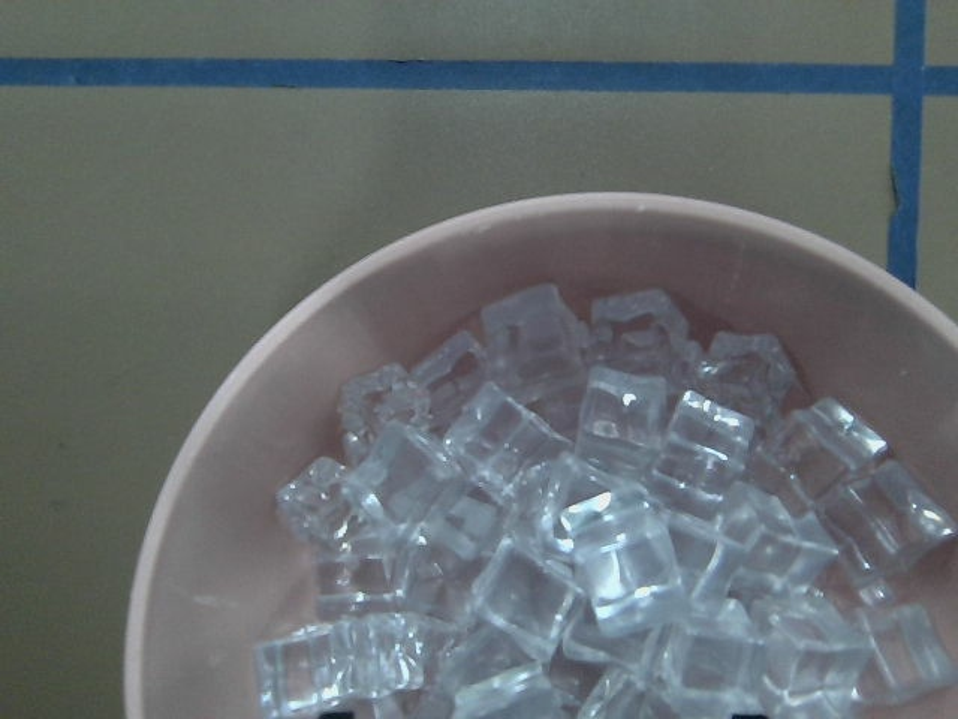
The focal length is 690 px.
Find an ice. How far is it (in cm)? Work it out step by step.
Pixel: (623, 405)
Endpoints: (612, 471), (630, 375)
Apparent size = sqrt((630 - 612)^2 + (471 - 375)^2) = 98 px
Real size ≈ 2.6 cm
Distance = focal length * real size / apparent size = 690 * 2.6 / 98 = 18.3 cm
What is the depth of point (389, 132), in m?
0.240
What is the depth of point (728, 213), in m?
0.138
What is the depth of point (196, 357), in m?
0.244
